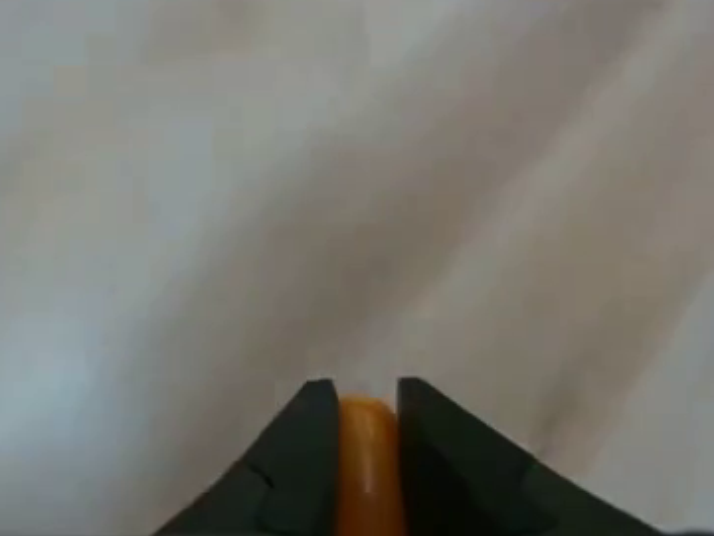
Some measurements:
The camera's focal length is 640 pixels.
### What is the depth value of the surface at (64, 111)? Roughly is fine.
0.13 m

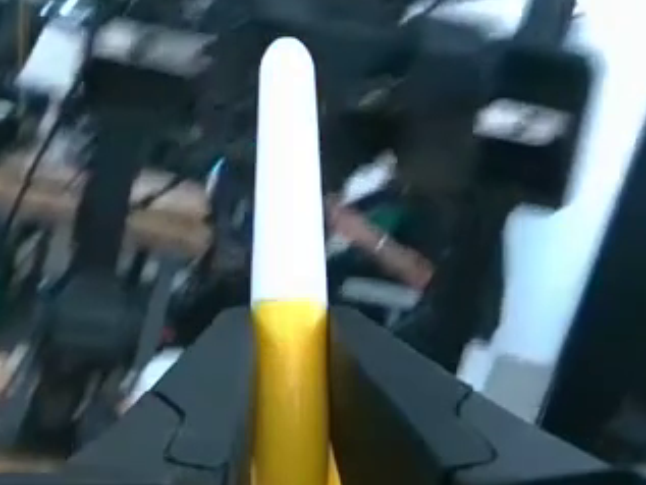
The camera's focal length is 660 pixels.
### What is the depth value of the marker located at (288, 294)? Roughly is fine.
0.10 m

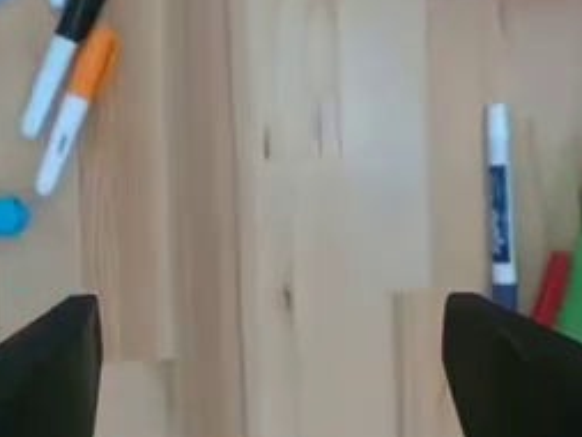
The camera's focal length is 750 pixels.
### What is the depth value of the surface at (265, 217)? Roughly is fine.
0.38 m

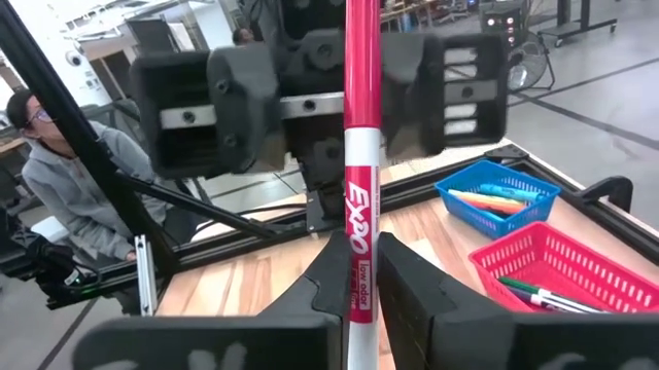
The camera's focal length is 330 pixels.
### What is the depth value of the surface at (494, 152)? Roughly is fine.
0.68 m

